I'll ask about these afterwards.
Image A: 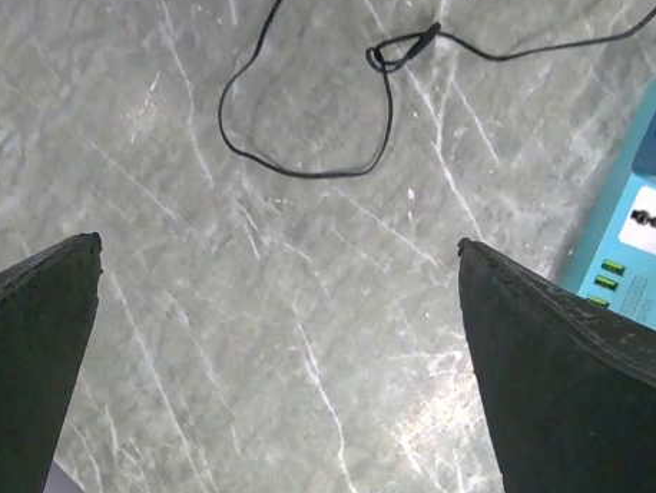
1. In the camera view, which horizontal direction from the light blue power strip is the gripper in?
left
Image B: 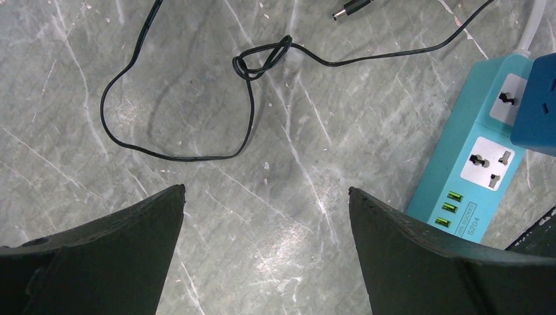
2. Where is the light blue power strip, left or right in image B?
right
